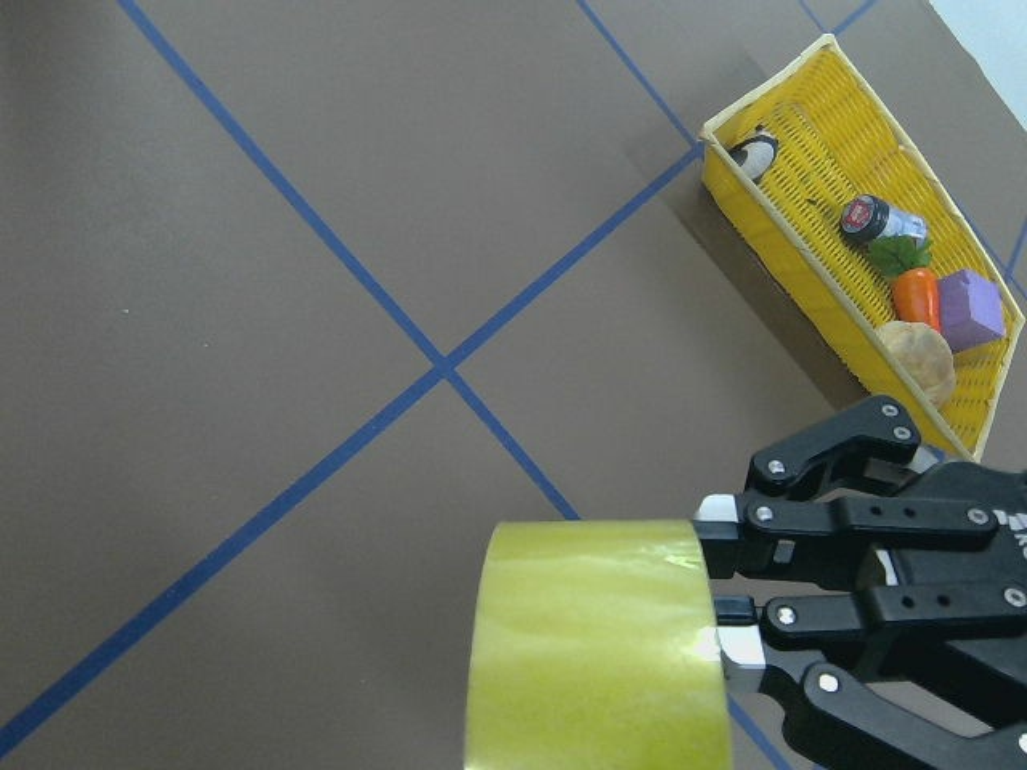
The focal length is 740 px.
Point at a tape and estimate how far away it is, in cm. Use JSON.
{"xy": [597, 674], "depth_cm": 14.9}
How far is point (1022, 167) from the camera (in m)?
1.169
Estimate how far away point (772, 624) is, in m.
0.187
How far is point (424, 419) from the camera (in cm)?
47.4
